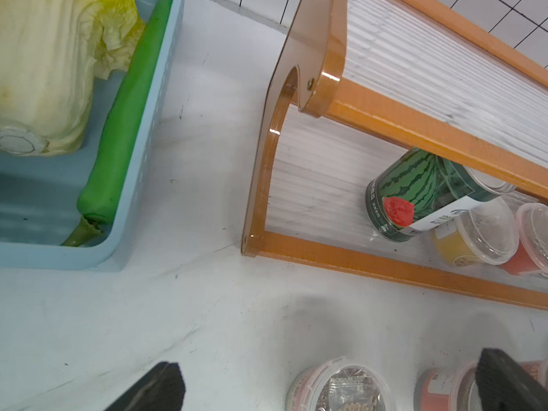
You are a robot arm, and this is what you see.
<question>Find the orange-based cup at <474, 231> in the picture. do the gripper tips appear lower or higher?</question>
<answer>Lower.</answer>
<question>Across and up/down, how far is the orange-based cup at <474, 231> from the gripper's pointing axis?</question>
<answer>Right 16 cm, down 7 cm.</answer>
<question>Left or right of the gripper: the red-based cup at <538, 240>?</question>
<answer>Right.</answer>
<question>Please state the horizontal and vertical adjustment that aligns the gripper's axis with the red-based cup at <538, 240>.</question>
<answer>Right 25 cm, down 9 cm.</answer>
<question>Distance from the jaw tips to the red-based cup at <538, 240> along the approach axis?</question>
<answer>21 cm.</answer>
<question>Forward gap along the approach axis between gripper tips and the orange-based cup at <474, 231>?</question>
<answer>18 cm.</answer>
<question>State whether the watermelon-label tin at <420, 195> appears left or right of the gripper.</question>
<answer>Right.</answer>
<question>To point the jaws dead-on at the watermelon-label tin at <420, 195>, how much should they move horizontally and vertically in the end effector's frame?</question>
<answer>Right 10 cm, down 2 cm.</answer>
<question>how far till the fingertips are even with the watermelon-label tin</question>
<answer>17 cm.</answer>
